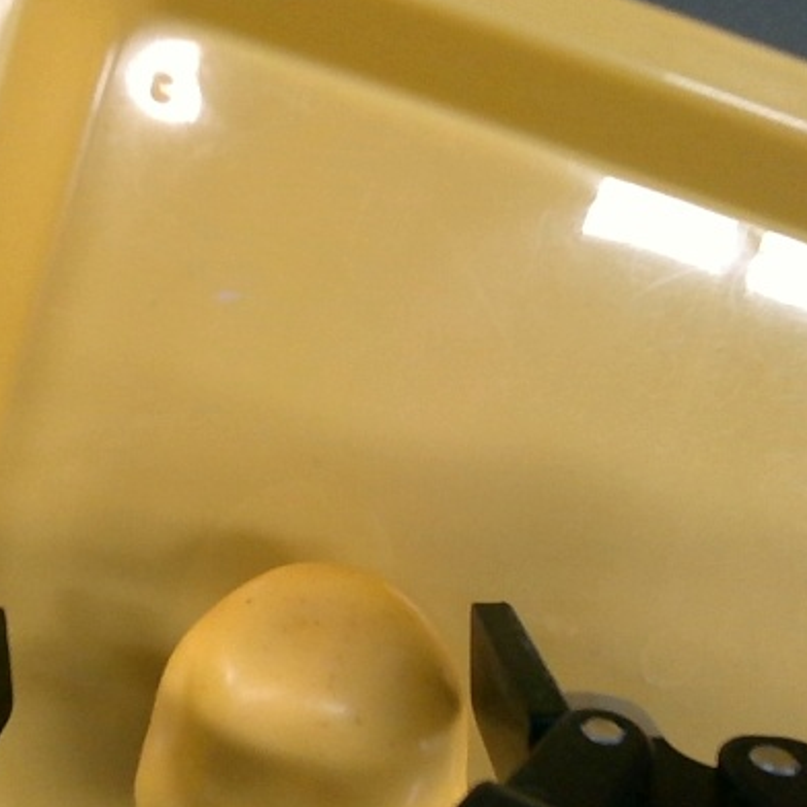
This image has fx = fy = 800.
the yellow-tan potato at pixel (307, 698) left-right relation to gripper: Right
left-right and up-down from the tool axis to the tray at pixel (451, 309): 4.7 centimetres to the right and 7.1 centimetres up
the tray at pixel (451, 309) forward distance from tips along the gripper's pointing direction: 2.8 centimetres
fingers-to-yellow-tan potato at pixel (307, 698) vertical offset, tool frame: 0.4 centimetres down
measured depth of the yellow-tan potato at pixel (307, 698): 15.6 centimetres
